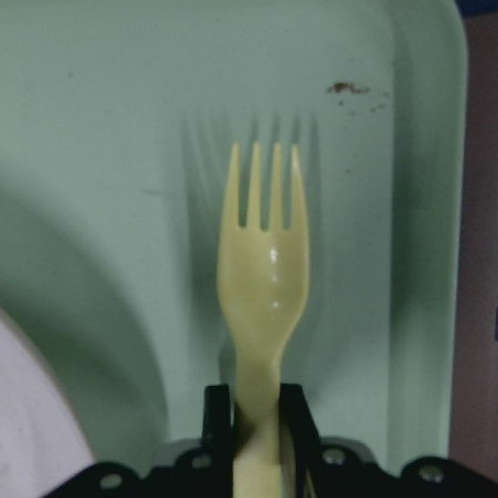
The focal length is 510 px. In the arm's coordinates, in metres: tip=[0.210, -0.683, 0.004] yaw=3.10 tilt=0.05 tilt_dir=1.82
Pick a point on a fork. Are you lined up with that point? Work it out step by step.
Fork: pixel (263, 261)
Where the gripper would land: (253, 418)
Offset right in the image ≈ 0.003 m
Offset up in the image ≈ 0.051 m
Image right, in the arm's axes = (cos(yaw), sin(yaw)) = (cos(3.10), sin(3.10)) = (-0.999, 0.042)
Image up, in the arm's axes = (-sin(yaw), cos(yaw)) = (-0.042, -0.999)
Move = offset right * image right + offset up * image up = 0.003 * (-0.999, 0.042) + 0.051 * (-0.042, -0.999) = (-0.005, -0.051) m
Goal = tip + move = (0.210, -0.683) + (-0.005, -0.051) = (0.205, -0.734) m
Length of the move = sqrt((-0.005)^2 + (-0.051)^2) = 0.051 m
Lined up (within 0.02 m)? 0.051 >= 0.02, so no
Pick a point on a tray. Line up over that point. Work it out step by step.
Tray: pixel (53, 115)
Where the gripper would land: (253, 418)
Offset right in the image ≈ -0.056 m
Offset up in the image ≈ 0.094 m
Image right, in the arm's axes = (cos(yaw), sin(yaw)) = (cos(3.10), sin(3.10)) = (-0.999, 0.042)
Image up, in the arm's axes = (-sin(yaw), cos(yaw)) = (-0.042, -0.999)
Move = offset right * image right + offset up * image up = -0.056 * (-0.999, 0.042) + 0.094 * (-0.042, -0.999) = (0.052, -0.096) m
Goal = tip + move = (0.210, -0.683) + (0.052, -0.096) = (0.262, -0.779) m
Length of the move = sqrt(0.052^2 + (-0.096)^2) = 0.109 m
Lined up before the move (within 0.02 m)? 0.109 >= 0.02, so no
